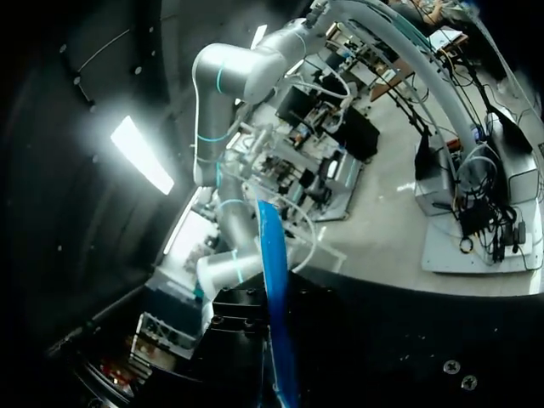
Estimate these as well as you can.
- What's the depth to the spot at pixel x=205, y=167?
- about 19.3 inches
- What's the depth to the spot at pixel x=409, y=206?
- about 41.6 inches
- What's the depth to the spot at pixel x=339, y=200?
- about 76.6 inches
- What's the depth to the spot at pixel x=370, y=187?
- about 64.5 inches
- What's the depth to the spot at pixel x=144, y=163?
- about 78.2 inches
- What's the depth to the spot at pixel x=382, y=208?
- about 52.7 inches
